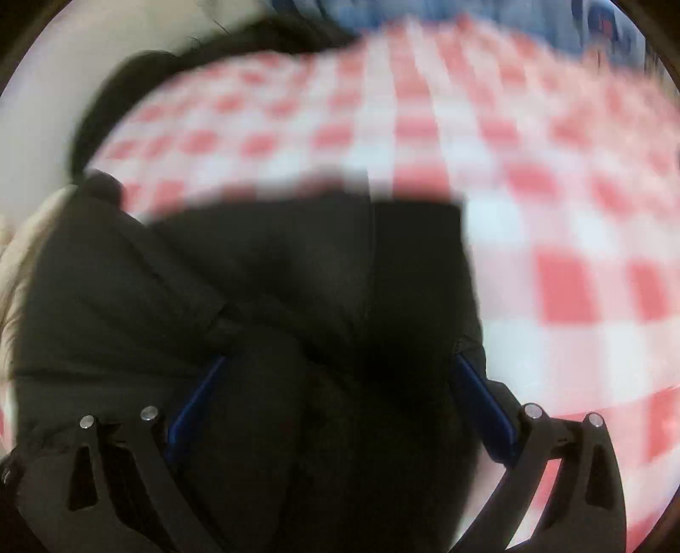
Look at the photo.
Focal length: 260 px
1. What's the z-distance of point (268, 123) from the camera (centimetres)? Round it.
39 cm.
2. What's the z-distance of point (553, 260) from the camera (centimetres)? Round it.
14 cm.
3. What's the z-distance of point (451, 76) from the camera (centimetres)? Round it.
33 cm.
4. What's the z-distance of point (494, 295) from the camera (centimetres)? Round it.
14 cm.
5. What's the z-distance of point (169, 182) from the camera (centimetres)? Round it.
34 cm.
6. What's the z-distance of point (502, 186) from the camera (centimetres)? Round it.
18 cm.
